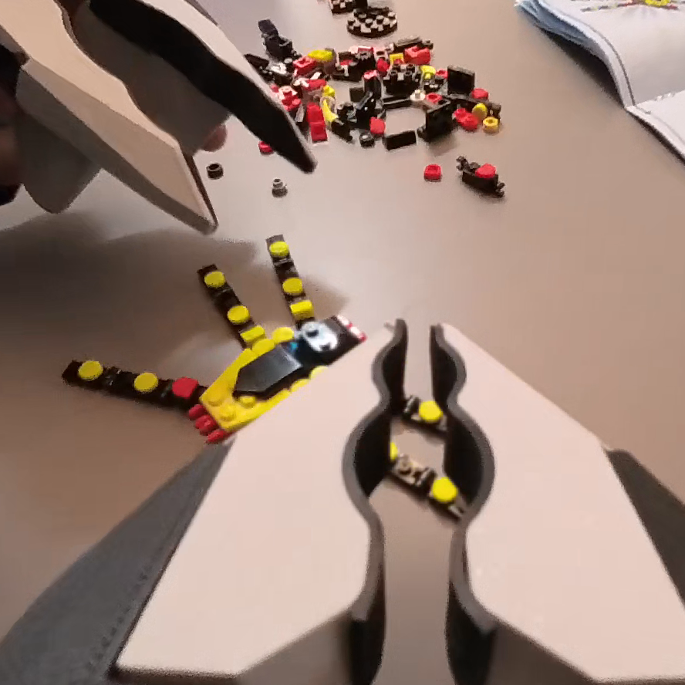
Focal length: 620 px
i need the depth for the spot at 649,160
It's about 0.293 meters away.

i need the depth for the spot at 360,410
It's about 0.102 meters away.

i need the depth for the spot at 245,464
It's about 0.093 meters away.

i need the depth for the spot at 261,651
It's about 0.065 meters away.

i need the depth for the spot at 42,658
It's about 0.068 meters away.

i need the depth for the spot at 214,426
It's about 0.211 meters away.

